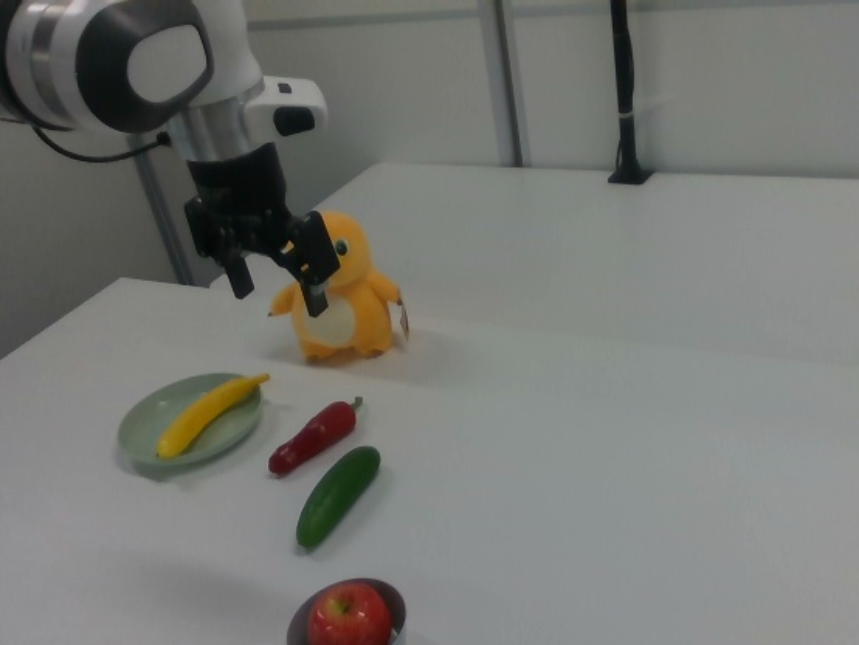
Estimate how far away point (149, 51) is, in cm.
64.9
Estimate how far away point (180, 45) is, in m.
0.668
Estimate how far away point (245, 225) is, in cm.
84.1
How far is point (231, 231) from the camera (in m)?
0.843
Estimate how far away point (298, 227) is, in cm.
80.6
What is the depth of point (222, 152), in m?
0.762
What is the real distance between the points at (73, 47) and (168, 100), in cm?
6.8
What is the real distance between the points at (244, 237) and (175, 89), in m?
0.197
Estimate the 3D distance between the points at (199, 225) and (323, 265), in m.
0.132
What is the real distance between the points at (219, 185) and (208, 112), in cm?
6.7
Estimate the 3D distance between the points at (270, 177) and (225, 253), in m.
0.107
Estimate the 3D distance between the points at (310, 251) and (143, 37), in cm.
23.0
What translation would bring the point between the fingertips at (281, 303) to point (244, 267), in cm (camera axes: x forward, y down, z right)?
0.7, -3.5, -3.8
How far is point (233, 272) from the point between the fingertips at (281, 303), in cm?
5.4
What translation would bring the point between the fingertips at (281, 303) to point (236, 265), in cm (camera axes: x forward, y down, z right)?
-0.2, -3.6, -4.3
